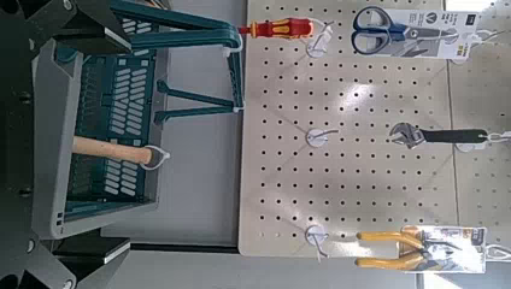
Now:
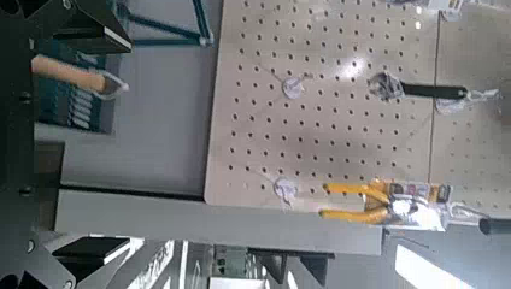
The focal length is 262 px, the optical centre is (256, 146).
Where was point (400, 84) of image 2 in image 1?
[421, 132]
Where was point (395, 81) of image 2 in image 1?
[416, 129]
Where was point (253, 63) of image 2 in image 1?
[277, 116]
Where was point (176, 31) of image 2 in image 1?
[210, 101]
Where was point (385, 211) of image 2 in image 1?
[420, 257]
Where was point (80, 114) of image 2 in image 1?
[126, 183]
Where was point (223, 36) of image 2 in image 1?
[247, 93]
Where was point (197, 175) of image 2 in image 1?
[229, 225]
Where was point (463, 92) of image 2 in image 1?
[483, 135]
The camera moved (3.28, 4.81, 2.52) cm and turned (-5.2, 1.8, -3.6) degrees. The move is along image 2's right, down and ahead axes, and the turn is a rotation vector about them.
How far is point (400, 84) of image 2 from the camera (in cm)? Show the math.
Match in image 1: (421, 132)
Lens distortion: small
Without the rotation = (421, 132) rotated by (5.2, -1.8, 3.6) degrees = (412, 119)
Parallax in y = 119 - 84 = 35 px
Pixels from centre = 119 - 146 = -27 px
Depth = (focal length * move down - pixels from centre * move ahead) / parallax = (262 * 4.81 - (-27) * 2.52) / 35 = (1260.22 - (-68.04)) / 35 = 1328.26 / 35 = 38.0 cm
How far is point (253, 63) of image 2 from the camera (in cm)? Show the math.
Match in image 1: (277, 116)
Lens distortion: small
Without the rotation = (277, 116) rotated by (5.2, -1.8, 3.6) degrees = (272, 93)
Parallax in y = 93 - 63 = 30 px
Pixels from centre = 93 - 146 = -53 px
Depth = (focal length * move down - pixels from centre * move ahead) / parallax = (262 * 4.81 - (-53) * 2.52) / 30 = (1260.22 - (-133.56)) / 30 = 1393.78 / 30 = 46.5 cm
